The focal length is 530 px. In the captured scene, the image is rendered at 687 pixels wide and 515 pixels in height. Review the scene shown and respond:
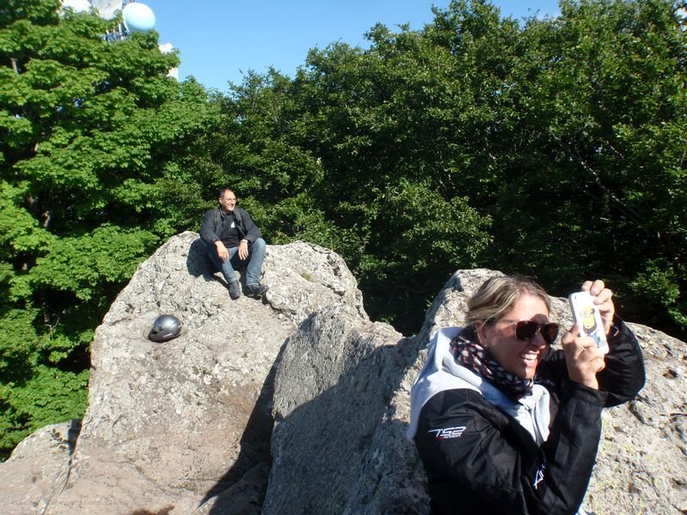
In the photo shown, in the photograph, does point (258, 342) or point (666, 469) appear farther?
point (258, 342)

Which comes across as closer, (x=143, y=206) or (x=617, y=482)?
(x=617, y=482)

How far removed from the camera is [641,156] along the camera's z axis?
383 inches

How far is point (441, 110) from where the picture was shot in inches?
554

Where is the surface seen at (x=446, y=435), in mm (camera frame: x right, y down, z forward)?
(359, 623, 1868)

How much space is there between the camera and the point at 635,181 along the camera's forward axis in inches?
413

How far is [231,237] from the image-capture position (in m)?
7.98

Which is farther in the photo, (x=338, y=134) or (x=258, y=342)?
(x=338, y=134)

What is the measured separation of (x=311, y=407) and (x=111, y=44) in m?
14.4

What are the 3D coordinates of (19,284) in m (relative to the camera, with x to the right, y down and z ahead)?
(-8.39, 0.70, 13.84)

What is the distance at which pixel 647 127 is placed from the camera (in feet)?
31.8

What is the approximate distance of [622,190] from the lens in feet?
37.8

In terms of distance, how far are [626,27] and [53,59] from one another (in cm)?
1573

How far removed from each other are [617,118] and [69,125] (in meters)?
13.5

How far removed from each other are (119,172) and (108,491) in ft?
38.0

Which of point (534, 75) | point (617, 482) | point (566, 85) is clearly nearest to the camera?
point (617, 482)

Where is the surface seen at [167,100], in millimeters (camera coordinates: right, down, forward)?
(-5506, -4914, 16766)

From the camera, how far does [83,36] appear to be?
49.9 ft

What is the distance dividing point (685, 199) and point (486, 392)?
8804 mm

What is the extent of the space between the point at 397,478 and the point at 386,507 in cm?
23

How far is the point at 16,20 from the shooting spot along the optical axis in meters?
14.6

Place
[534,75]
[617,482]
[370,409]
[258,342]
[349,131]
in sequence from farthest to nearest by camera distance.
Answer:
[349,131], [534,75], [258,342], [370,409], [617,482]

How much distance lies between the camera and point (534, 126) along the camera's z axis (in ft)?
41.4
